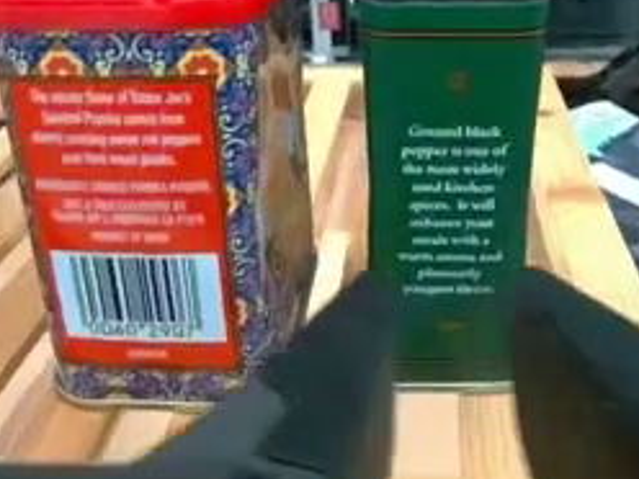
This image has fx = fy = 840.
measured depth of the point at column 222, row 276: 15.2 cm
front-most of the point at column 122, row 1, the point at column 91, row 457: The point at column 122, row 1
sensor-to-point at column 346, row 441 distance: 6.4 cm
